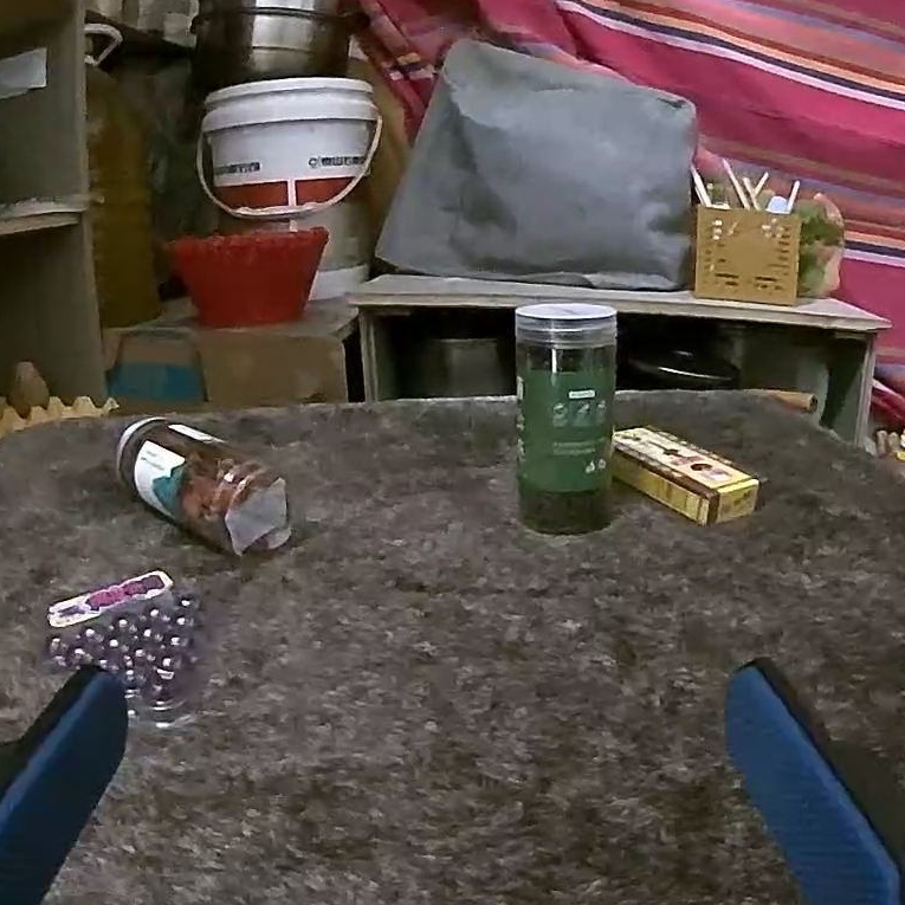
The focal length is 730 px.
<question>Would the right arm have the shorter reach to the bead packet @ (130, 629), if arms stood at the photo's left and right edges?</question>
<answer>no</answer>
<question>If you rotated the image a full 360 degrees, which side of the upright green canister would the bead packet @ (130, 629) be on, right or left?</question>
<answer>left</answer>
<question>If you cropped rows off the top of the photo one at a time, which of the upright green canister or the bead packet @ (130, 629) would disappear first?</question>
<answer>the upright green canister</answer>
<question>Picture a shutter sliding down over the image from the top. Which gets covered first: the bead packet @ (130, 629) or the upright green canister?</question>
<answer>the upright green canister</answer>
